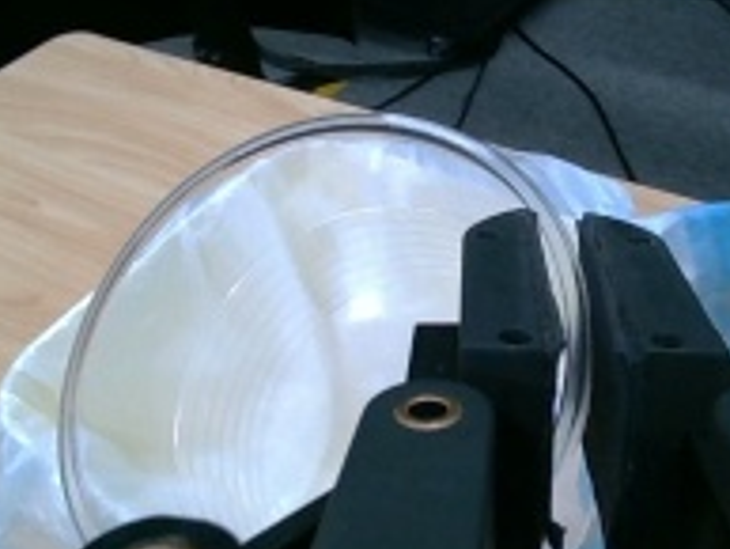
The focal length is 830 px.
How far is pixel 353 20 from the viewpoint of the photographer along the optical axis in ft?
5.381

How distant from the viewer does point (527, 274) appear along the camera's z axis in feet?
0.305

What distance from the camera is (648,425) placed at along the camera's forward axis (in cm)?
7.5

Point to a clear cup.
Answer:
(312,323)

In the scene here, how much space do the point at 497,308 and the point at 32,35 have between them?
139.4 cm

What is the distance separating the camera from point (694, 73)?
1593 mm

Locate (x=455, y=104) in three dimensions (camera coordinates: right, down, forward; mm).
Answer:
(187, -348, 1661)

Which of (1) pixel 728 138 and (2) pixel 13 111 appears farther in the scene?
(1) pixel 728 138

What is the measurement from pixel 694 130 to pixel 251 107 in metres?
1.124

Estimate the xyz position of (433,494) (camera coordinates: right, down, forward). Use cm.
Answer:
(0.5, 1.6, 6.2)

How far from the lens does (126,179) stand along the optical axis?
57.5 centimetres

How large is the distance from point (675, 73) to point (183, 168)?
4.343ft

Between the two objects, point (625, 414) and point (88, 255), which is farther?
point (88, 255)

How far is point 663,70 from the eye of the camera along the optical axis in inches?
64.00

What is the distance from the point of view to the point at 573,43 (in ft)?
5.731

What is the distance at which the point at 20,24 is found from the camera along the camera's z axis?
1.303 metres

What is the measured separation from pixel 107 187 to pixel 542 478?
531 millimetres

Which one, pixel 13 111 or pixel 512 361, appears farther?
pixel 13 111
